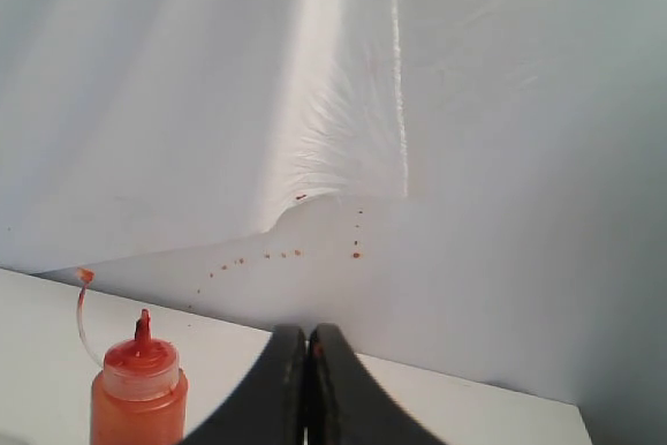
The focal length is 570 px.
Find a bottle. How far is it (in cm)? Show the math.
Position in the image: (141, 385)
Opposite edges: (91, 399), (184, 402)
Apparent size = sqrt((184 - 91)^2 + (402 - 399)^2) = 93 px
Physical size: about 6.8 cm
Depth = focal length * physical size / apparent size = 570 * 6.8 / 93 = 41.7 cm
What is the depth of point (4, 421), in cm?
59.2
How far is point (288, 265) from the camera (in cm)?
81.3
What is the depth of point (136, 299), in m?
0.880
